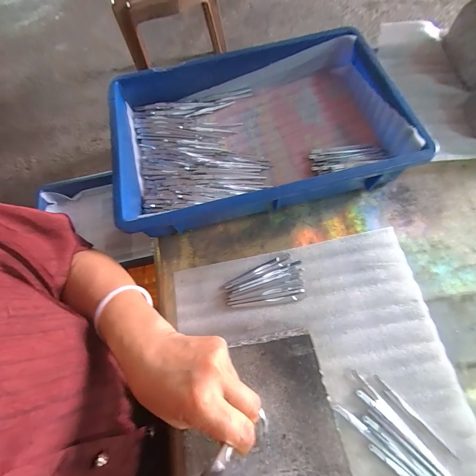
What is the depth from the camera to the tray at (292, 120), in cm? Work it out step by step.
Edges: (112, 200), (428, 132)
True size across the line of sight ≈ 51.9 cm
Apparent size = √((428 − 112)² + (200 − 132)²) = 323 px
Focal length ≈ 250 px
Distance from the camera = focal length × true size ÷ apparent size = 250 × 51.9 ÷ 323 = 40.2 cm
